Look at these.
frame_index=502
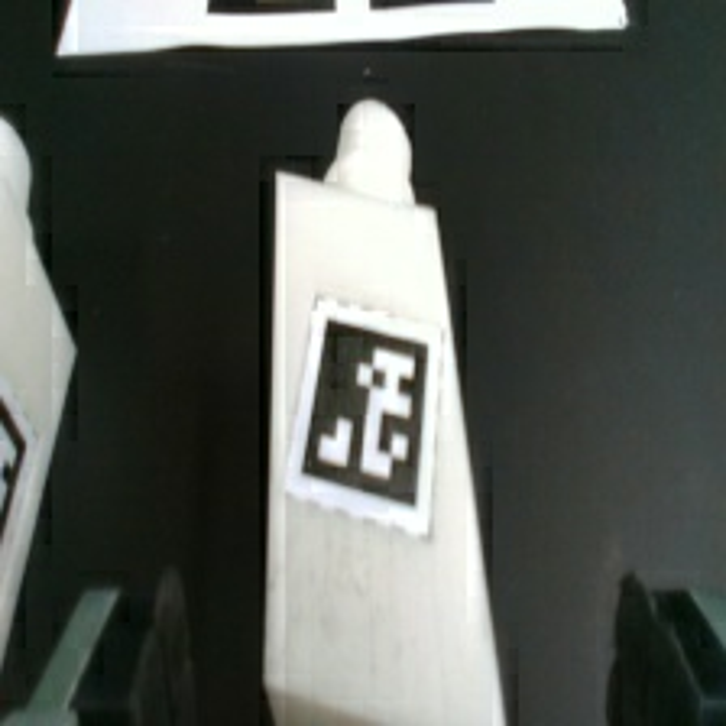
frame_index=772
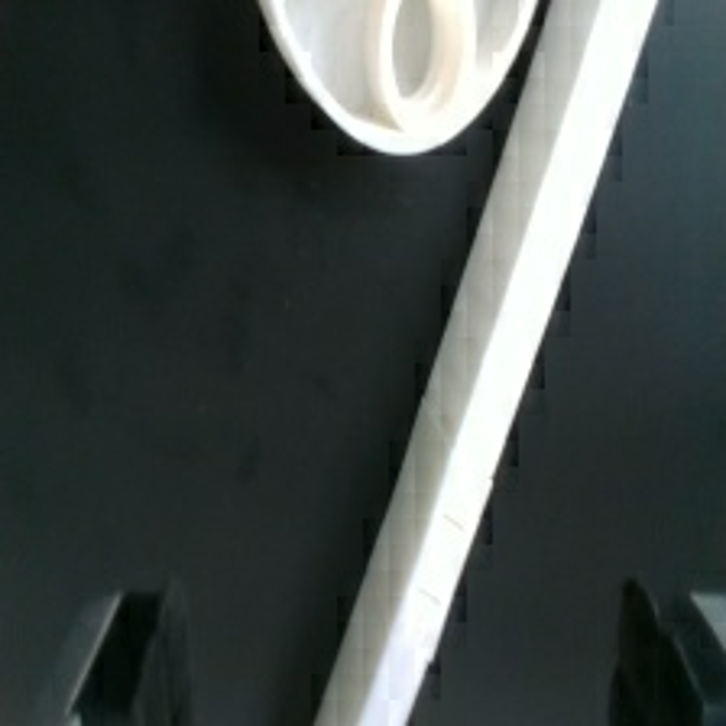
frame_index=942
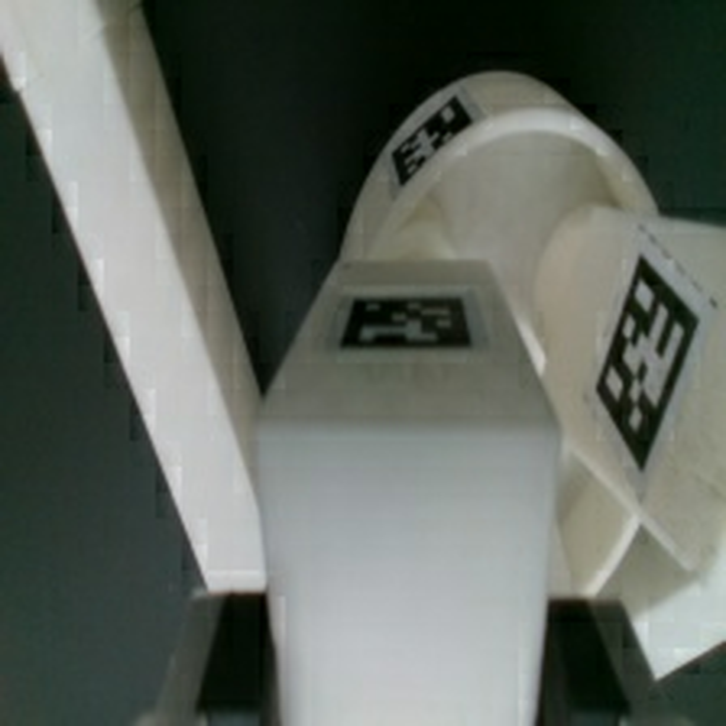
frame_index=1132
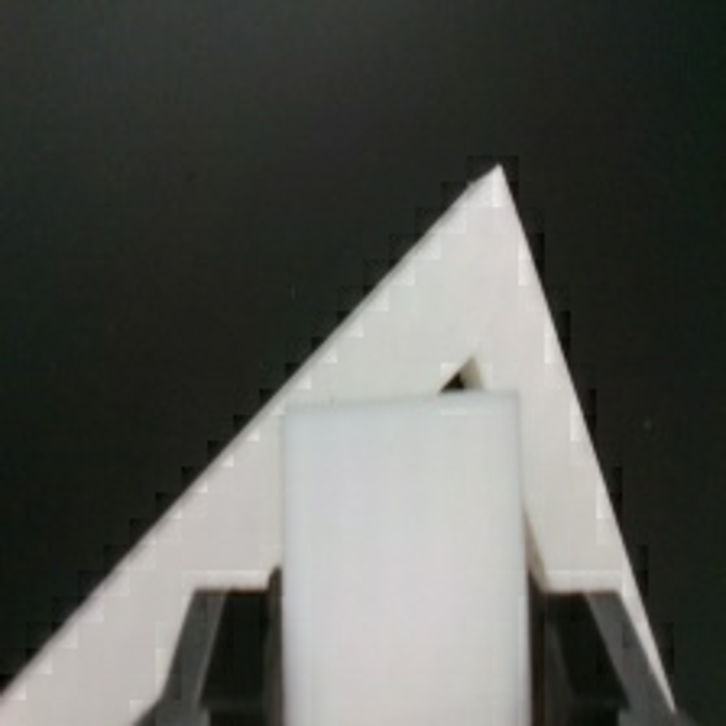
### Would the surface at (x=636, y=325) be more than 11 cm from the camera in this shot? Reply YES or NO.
YES

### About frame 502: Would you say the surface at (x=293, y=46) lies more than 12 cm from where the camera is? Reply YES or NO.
YES

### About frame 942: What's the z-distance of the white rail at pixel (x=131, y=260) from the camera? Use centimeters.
12.8

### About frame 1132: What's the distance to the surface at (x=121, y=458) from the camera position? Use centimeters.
15.7

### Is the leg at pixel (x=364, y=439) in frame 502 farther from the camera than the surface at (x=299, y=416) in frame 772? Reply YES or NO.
NO

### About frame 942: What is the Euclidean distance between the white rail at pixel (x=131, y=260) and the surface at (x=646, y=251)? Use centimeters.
12.2

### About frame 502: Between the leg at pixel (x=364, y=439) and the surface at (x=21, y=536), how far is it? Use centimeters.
8.4

